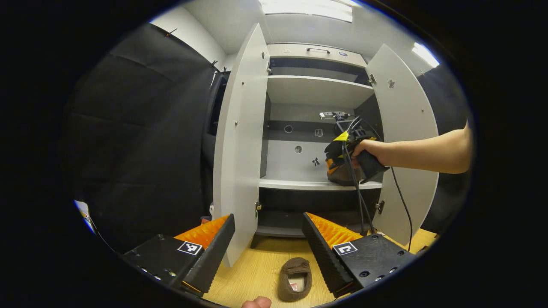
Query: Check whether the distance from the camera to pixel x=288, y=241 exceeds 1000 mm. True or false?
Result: false
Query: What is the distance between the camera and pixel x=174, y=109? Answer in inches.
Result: Somewhere near 23.7 in.
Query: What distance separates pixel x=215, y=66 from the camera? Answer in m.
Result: Maybe 0.884 m.
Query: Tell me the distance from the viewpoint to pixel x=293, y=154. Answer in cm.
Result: Approximately 67.3 cm.
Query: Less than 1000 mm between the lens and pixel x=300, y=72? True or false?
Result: true
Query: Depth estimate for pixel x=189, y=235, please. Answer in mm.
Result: It's about 80 mm away.
